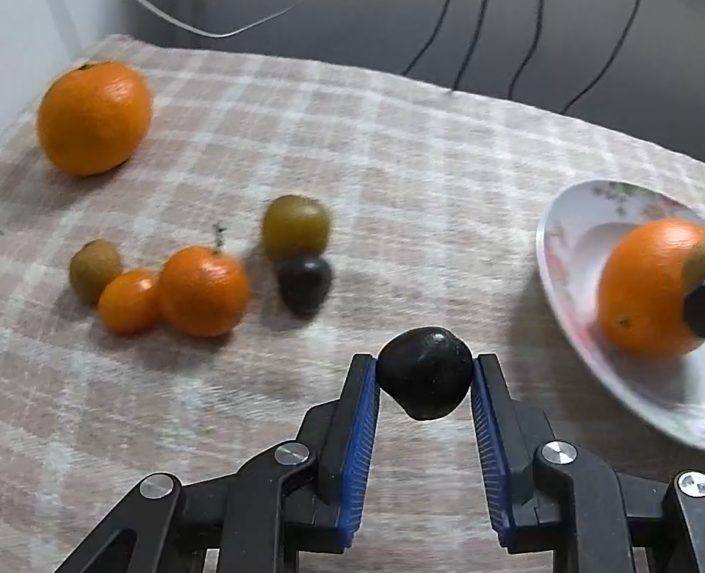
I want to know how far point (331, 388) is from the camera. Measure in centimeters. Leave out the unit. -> 17.3
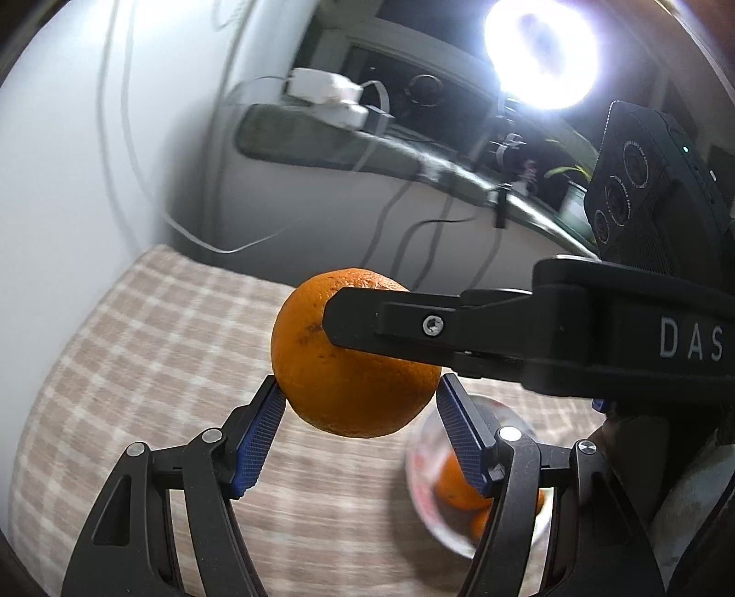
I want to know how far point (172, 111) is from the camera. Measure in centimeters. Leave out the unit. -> 23.0
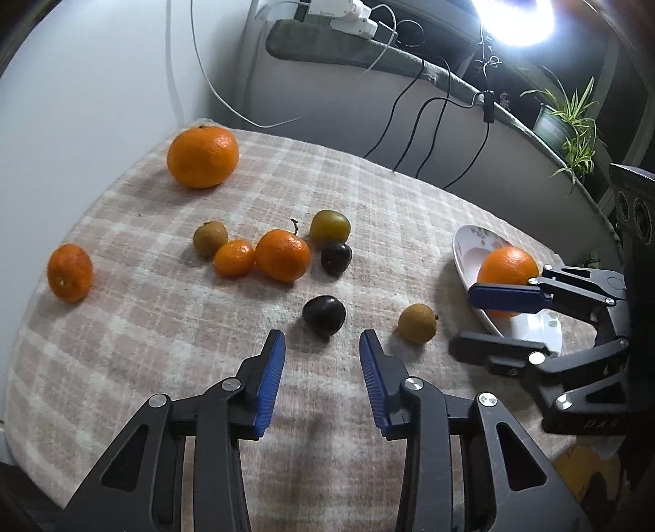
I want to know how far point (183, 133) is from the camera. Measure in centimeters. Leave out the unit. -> 18.5
